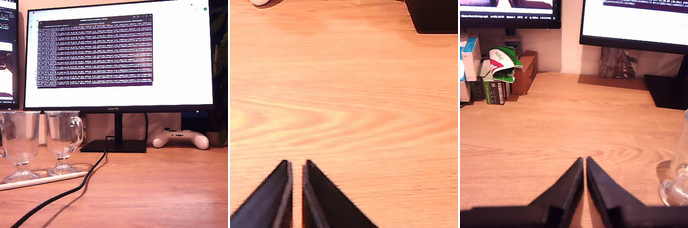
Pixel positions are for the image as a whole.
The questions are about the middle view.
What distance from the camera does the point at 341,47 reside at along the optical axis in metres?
0.397

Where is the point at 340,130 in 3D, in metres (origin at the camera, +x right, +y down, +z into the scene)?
(-0.003, 0.010, 0.327)

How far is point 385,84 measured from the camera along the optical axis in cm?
36.3

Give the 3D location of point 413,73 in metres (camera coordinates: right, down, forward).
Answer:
(0.051, -0.030, 0.373)

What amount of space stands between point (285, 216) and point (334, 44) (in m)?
0.304

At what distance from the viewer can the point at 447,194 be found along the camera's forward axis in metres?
0.291

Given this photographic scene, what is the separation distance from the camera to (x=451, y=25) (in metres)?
0.408

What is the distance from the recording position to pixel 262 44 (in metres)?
0.400

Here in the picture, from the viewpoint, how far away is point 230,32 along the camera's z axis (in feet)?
1.360

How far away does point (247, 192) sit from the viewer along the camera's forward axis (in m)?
0.288

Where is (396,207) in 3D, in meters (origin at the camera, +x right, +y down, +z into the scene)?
(0.028, 0.051, 0.283)

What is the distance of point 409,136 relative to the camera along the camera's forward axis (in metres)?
0.324

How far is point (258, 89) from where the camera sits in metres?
0.356
